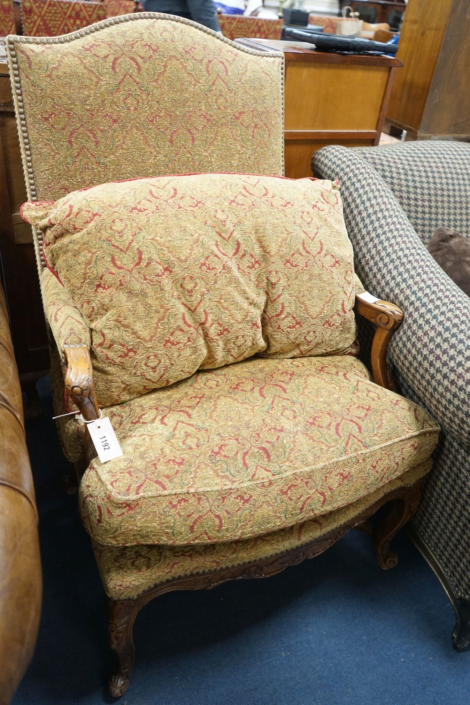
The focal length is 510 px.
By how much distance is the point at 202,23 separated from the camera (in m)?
1.64

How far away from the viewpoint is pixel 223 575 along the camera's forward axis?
934 millimetres

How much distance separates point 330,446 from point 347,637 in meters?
0.49

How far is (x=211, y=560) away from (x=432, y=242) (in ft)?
3.06

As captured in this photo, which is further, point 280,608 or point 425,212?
point 425,212

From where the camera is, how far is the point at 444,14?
1891mm

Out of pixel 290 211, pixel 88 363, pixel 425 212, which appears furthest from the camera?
pixel 425 212

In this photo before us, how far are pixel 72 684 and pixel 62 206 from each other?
90 centimetres

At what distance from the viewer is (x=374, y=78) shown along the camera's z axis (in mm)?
1605

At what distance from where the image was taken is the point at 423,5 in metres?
2.00

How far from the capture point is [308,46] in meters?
1.60

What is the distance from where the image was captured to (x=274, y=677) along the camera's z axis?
3.34 feet

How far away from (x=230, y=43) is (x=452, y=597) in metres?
1.38

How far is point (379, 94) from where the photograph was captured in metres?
1.65

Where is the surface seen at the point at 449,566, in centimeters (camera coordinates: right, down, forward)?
(48, 48, 114)

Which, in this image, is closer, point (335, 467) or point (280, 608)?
point (335, 467)

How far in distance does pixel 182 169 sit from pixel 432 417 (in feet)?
2.57

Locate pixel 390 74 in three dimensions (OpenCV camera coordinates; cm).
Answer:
(50, -88, 162)

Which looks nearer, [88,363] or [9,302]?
[88,363]

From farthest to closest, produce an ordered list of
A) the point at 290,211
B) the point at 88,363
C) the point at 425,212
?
the point at 425,212 > the point at 290,211 > the point at 88,363

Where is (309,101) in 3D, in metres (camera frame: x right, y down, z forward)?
(0.23, -0.78, 1.57)

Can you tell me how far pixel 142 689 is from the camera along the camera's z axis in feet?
3.20

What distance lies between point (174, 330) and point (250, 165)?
54 centimetres
